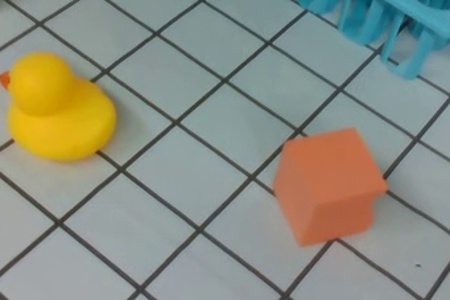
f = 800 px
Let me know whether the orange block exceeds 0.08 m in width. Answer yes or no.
no

